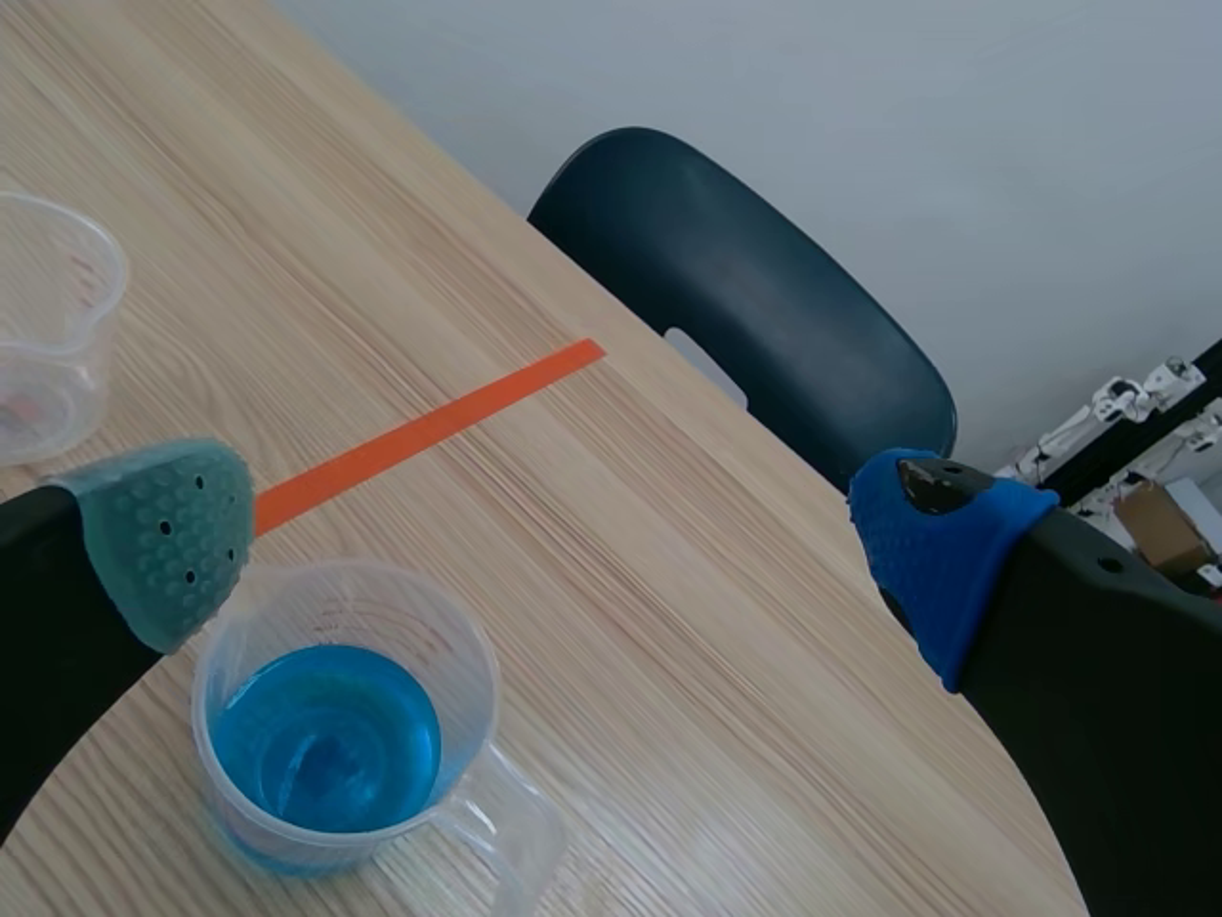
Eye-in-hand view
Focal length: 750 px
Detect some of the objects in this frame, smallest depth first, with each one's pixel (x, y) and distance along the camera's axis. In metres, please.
- clear plastic measuring cup: [480, 797], 0.319 m
- clear plastic measuring cup: [62, 276], 0.322 m
- orange tape strip: [277, 505], 0.363 m
- dark teal chair: [671, 234], 0.675 m
- brown cardboard box: [1167, 539], 1.913 m

